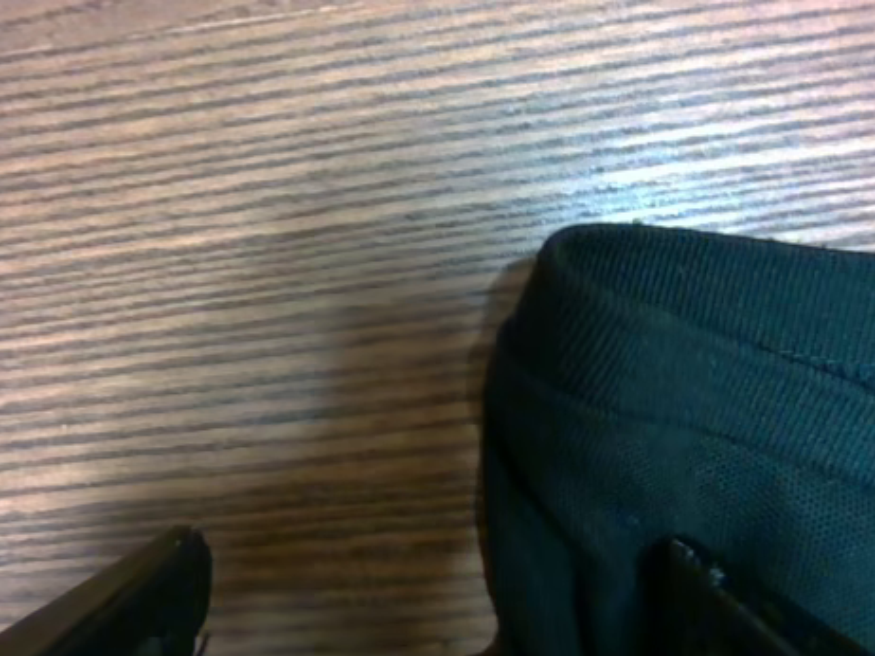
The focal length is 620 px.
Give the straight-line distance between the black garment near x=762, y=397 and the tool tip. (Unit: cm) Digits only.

5.4

